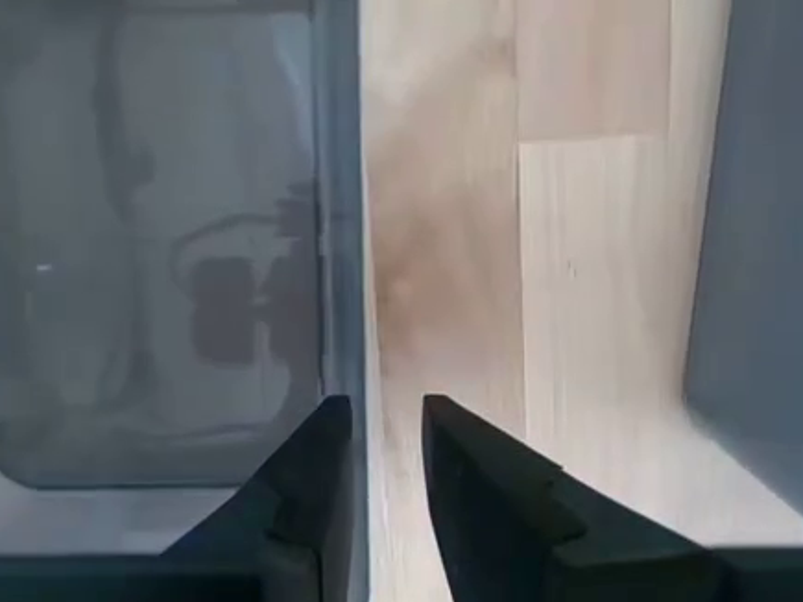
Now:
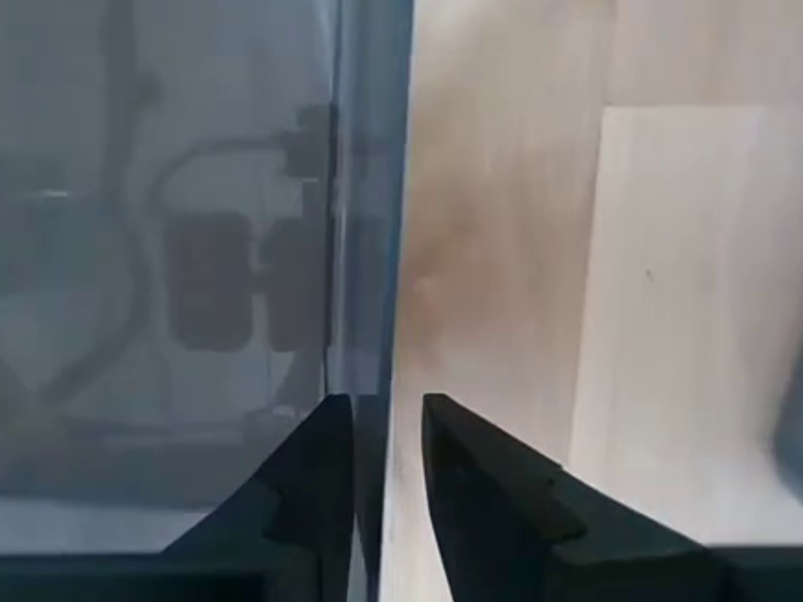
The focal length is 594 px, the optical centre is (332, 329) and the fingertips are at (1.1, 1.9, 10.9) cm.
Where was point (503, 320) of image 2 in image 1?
[461, 313]
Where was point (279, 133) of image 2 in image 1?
[273, 203]
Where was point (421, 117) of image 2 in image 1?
[380, 159]
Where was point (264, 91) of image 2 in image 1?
[259, 170]
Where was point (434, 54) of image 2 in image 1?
[386, 113]
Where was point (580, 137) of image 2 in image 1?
[504, 167]
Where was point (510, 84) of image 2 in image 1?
[447, 131]
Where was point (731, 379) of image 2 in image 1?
[644, 347]
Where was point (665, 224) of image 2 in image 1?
[576, 228]
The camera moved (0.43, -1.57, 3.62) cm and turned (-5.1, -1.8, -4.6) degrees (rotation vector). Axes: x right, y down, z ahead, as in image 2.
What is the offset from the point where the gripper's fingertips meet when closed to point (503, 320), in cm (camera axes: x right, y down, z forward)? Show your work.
Match in image 1: (461, 313)
Lens distortion: small
With the camera's turn undone = (461, 313) rotated by (5.1, 1.8, 4.6) degrees = (484, 271)
Shift in y = 271 - 320 = -49 px
Pixels from centre = 271 - 329 = -58 px
Depth = (focal length * move down - pixels from centre * move ahead) / shift = (594 * (-1.57) - (-58) * 3.62) / (-49) = (-932.58 - (-209.96)) / (-49) = -722.62 / (-49) = 14.7 cm
Right of the camera = (x - centre x) * depth / focal length = (503 - 332) * 14.7 / 594 = 4.2 cm
Down from the camera = (y - centre y) * depth / focal length = (320 - 329) * 14.7 / 594 = -0.2 cm
Offset = (right, down, depth) - fingertips = (4.2, -0.2, 14.7) - (1.1, 1.9, 10.9) = (3.1, -2.1, 3.8) cm
Would closing now pinch that exact spot? no
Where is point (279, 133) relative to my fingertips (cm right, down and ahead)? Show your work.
Match in image 1: (273, 203)
Lens distortion: small
With the camera's turn undone = (273, 203) rotated by (5.1, 1.8, 4.6) degrees = (303, 143)
Shift in x = 303 - 279 = 24 px
Pixels from centre = 303 - 332 = -29 px
Depth = (focal length * move right - pixels from centre * move ahead) / shift = (594 * 0.43 - (-29) * 3.62) / 24 = (255.42 - (-104.98)) / 24 = 360.4 / 24 = 15.0 cm
Right of the camera = (x - centre x) * depth / focal length = (279 - 332) * 15.0 / 594 = -1.3 cm
Down from the camera = (y - centre y) * depth / focal length = (133 - 329) * 15.0 / 594 = -4.9 cm
Offset = (right, down, depth) - fingertips = (-1.3, -4.9, 15.0) - (1.1, 1.9, 10.9) = (-2.4, -6.8, 4.1) cm
Would closing now pinch that exact spot? no
